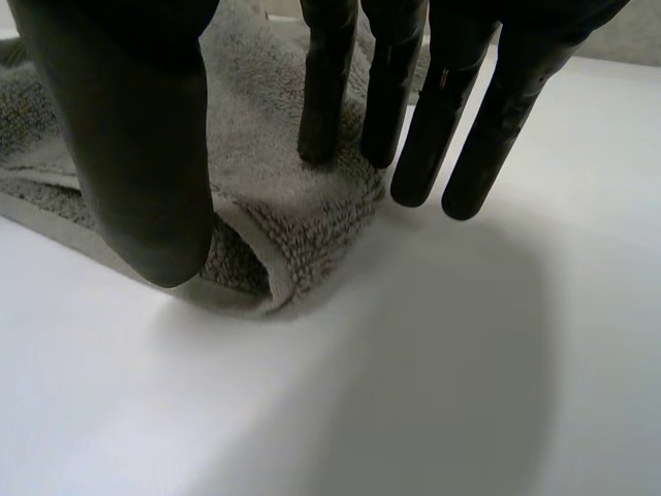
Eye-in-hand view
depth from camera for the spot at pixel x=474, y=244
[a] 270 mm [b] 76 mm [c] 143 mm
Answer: [a] 270 mm
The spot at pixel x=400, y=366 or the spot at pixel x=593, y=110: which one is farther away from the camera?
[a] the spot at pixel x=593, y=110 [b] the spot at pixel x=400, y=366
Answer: [a] the spot at pixel x=593, y=110
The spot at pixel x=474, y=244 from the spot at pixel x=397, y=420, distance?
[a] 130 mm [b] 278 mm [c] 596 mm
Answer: [a] 130 mm
